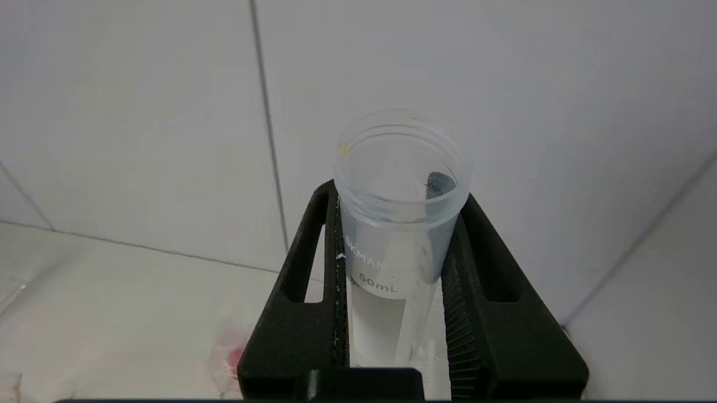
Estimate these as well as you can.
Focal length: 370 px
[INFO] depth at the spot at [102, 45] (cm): 35.0
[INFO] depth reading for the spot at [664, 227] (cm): 35.5
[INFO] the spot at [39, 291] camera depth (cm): 51.9
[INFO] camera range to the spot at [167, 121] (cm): 39.8
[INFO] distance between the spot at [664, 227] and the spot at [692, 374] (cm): 13.0
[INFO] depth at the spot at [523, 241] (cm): 42.3
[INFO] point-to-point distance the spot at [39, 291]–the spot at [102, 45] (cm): 38.5
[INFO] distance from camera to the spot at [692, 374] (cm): 30.2
